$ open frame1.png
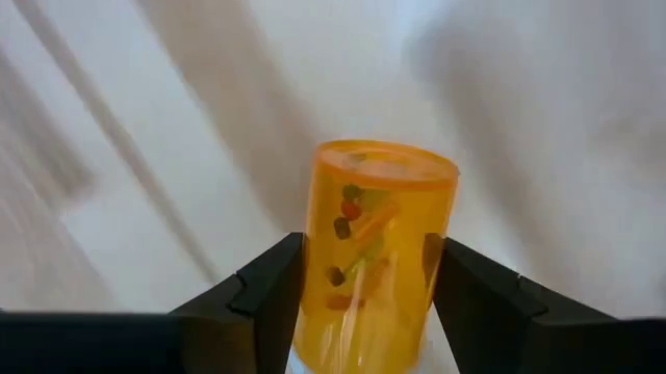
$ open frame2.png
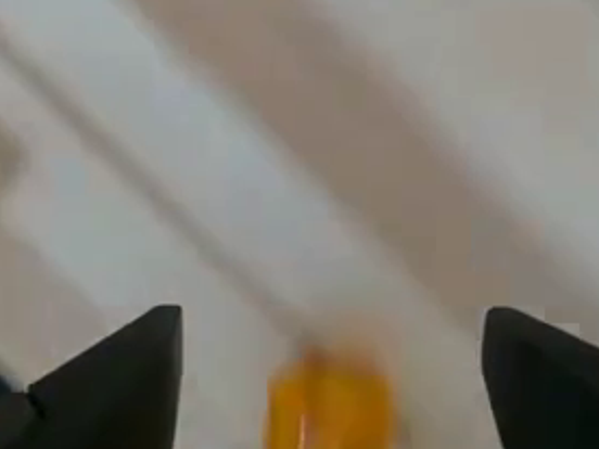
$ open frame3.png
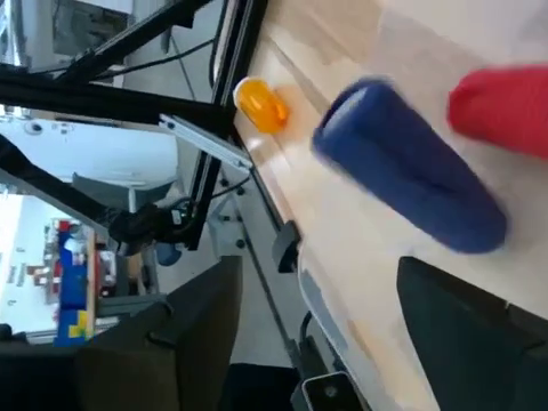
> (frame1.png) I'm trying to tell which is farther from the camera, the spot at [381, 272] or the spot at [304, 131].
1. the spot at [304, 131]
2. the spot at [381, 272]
1
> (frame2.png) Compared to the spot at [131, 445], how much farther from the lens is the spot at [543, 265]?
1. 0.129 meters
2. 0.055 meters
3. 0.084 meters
1
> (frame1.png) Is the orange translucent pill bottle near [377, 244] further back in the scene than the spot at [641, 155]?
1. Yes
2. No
2
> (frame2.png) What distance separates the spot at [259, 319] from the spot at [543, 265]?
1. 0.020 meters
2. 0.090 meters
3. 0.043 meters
2
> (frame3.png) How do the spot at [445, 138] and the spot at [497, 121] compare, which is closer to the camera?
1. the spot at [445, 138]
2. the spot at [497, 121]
2
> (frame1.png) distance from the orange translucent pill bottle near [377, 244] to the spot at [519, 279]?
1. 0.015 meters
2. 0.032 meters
2
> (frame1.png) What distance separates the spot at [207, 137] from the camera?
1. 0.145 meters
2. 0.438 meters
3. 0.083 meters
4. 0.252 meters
1
